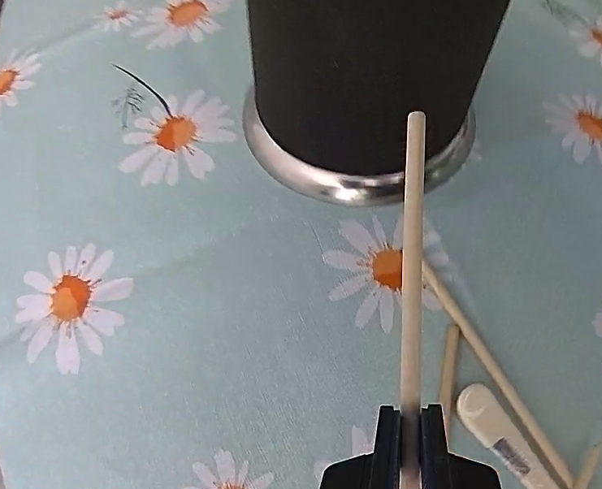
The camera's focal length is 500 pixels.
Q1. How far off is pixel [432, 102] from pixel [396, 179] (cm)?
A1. roughly 5 centimeters

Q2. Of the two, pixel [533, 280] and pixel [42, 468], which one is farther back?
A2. pixel [533, 280]

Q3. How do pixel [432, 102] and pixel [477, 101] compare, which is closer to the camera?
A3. pixel [432, 102]

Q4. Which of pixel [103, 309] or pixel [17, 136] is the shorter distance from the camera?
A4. pixel [103, 309]

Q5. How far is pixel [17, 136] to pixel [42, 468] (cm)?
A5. roughly 19 centimeters

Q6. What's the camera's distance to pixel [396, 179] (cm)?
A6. roughly 23 centimeters

